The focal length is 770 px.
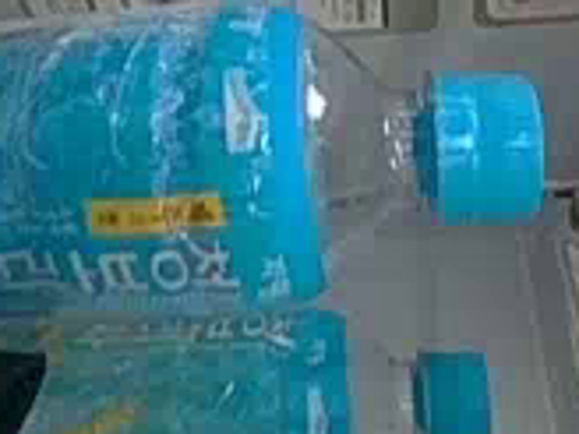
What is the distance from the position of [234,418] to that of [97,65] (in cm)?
13.5

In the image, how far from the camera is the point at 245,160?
132 millimetres

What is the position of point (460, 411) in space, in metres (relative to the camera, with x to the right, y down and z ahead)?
(0.054, 0.061, 0.247)

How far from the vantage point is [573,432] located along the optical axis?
15.08 inches

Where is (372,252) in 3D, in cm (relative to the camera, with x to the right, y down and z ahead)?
(4.7, 1.9, 43.9)

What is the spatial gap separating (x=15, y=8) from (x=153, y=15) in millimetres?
180

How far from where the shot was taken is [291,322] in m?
0.257

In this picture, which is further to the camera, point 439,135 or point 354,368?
point 354,368

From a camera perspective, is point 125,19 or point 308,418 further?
point 308,418

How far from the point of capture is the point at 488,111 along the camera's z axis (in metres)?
0.147

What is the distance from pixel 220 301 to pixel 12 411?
0.187 feet

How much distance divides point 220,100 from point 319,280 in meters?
0.039

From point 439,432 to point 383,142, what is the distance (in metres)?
0.131

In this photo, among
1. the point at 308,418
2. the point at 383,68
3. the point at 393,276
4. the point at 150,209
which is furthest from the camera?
the point at 393,276

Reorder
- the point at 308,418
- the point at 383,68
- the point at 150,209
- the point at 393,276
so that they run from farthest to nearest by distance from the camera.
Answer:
the point at 393,276 > the point at 383,68 > the point at 308,418 > the point at 150,209

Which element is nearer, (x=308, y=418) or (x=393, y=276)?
(x=308, y=418)

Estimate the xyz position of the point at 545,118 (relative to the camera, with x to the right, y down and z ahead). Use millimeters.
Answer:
(120, -46, 352)

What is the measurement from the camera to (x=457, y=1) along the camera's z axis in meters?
0.291

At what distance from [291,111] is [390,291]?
0.305 metres

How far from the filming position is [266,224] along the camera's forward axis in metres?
0.136

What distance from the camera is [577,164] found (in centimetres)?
38.1

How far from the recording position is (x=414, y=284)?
42.8 cm

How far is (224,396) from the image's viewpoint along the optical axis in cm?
24.1
